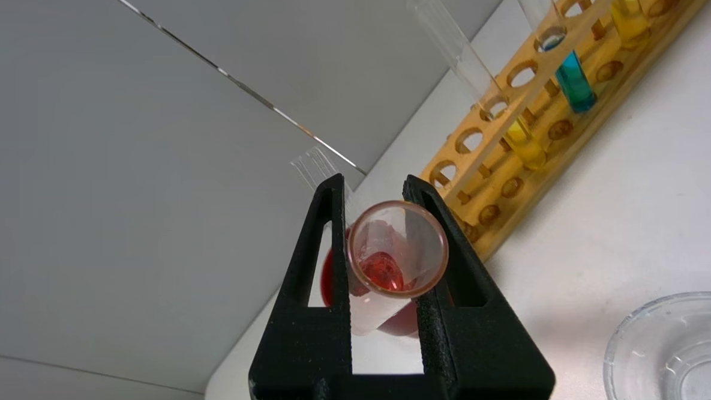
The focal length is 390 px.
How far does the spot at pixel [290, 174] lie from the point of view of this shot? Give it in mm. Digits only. 468
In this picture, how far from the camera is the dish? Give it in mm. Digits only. 221
